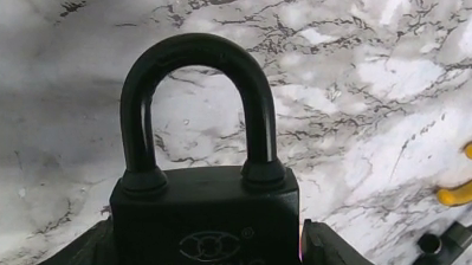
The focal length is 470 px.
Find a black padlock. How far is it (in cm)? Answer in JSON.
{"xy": [208, 236], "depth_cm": 12.4}
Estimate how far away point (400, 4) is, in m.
0.210
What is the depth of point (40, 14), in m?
0.128
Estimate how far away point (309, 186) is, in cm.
26.3
